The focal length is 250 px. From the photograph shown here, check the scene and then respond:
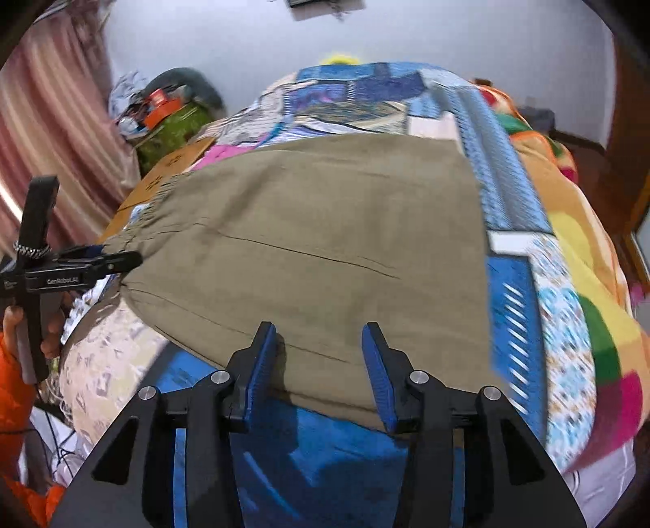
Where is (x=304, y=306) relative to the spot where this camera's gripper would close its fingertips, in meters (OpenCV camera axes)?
(-0.008, -0.017, 0.006)

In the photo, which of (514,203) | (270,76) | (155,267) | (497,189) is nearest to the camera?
(155,267)

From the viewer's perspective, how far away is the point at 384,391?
0.075 meters

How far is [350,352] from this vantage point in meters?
0.116

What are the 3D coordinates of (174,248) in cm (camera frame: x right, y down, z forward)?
(-11.4, -1.6, 17.7)

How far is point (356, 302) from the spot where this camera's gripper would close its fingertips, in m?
0.028

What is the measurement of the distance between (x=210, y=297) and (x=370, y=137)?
0.265m

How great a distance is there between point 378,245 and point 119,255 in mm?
224

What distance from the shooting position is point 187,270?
0.158 metres

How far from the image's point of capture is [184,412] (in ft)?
0.205

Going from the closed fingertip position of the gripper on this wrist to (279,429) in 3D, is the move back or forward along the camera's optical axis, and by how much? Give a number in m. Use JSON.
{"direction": "back", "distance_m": 0.033}

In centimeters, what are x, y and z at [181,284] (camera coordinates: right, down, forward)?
(-9.1, 1.0, 15.1)

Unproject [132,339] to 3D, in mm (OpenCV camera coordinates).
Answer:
(-123, 47, 129)

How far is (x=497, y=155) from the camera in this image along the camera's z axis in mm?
253

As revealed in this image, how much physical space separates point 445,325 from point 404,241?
2.50 inches

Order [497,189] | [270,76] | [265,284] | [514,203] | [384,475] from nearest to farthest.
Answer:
1. [384,475]
2. [265,284]
3. [514,203]
4. [497,189]
5. [270,76]

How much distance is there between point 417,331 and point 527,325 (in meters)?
0.098

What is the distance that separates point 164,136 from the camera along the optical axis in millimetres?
1226

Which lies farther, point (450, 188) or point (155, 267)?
point (450, 188)

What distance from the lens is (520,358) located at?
0.387 ft

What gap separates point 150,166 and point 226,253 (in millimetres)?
1849

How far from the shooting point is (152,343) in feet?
0.409

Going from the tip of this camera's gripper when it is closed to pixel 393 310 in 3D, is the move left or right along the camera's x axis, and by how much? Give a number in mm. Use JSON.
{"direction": "right", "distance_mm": 42}

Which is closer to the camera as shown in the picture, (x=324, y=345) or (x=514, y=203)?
(x=324, y=345)

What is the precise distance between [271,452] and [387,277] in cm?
11.5

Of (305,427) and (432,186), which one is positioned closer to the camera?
(305,427)

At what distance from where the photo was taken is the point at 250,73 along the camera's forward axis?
4.037ft
